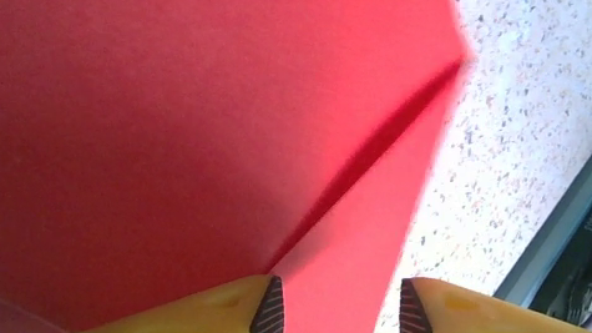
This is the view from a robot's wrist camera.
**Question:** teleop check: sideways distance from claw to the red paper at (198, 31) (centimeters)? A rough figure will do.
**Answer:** left by 3 cm

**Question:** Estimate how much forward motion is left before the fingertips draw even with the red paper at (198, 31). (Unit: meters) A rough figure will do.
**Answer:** 0.02 m

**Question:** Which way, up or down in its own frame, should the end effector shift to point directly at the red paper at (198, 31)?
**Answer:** up

